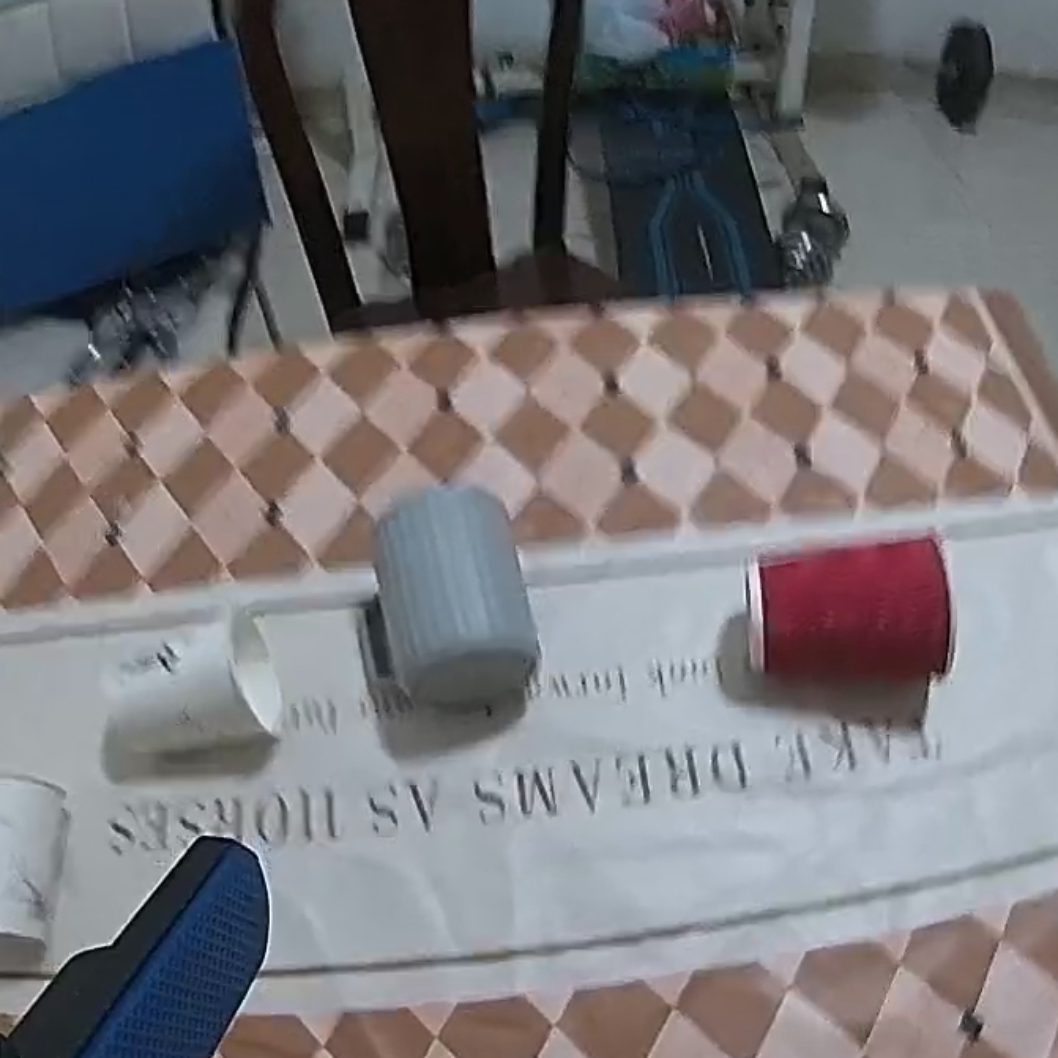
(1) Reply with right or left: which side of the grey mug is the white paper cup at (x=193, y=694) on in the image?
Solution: left
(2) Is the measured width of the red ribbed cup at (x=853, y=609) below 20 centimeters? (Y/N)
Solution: Y
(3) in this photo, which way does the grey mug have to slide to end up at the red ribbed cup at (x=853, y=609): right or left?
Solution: right
